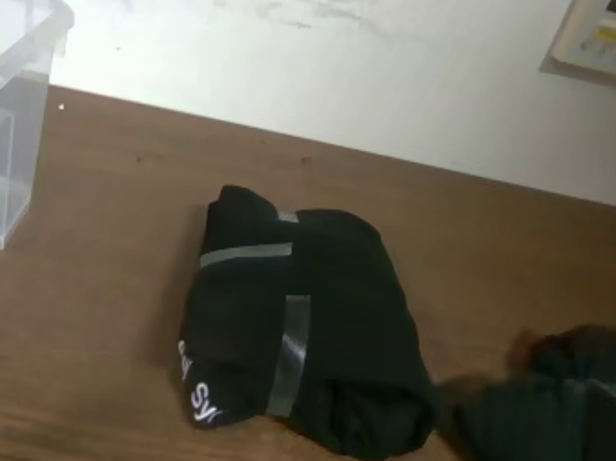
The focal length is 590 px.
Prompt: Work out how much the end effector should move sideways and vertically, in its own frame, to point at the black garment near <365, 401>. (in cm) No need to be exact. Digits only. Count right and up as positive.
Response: (6, -13)

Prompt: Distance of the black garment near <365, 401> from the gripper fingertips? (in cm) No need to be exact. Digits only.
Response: 21

